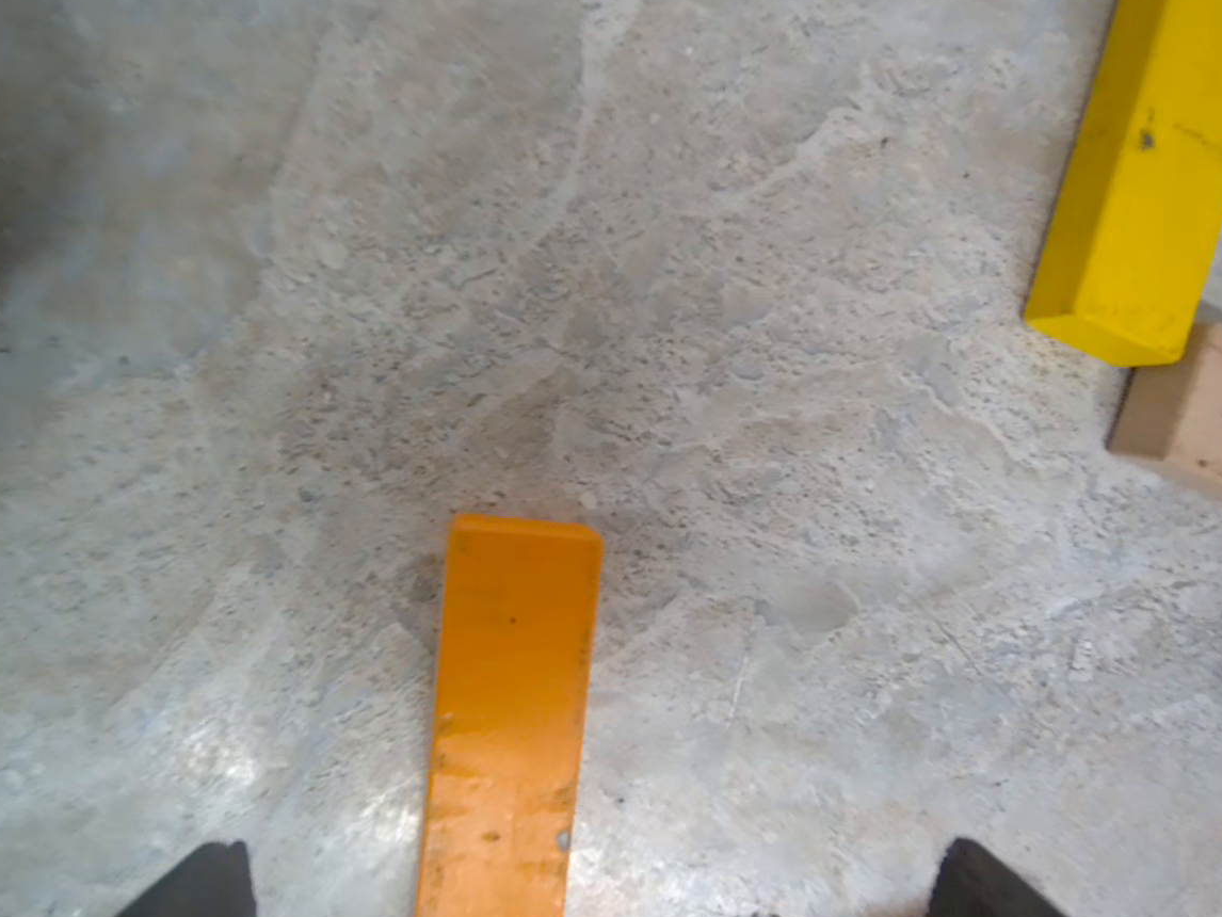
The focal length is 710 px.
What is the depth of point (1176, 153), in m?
0.146
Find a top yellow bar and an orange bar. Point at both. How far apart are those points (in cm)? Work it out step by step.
Top yellow bar: at (1196, 35), depth ≈ 14.5 cm
Orange bar: at (521, 568), depth ≈ 12.8 cm
Difference in the image plane ≈ 16.8 cm
Depth difference = 14.5 - 12.8 = 1.7 cm
Straight-line distance = √(difference in the image plane² + depth difference²) = √(16.8² + 1.7²) = 16.9 cm
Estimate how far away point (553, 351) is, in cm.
14.0
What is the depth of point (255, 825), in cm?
13.7
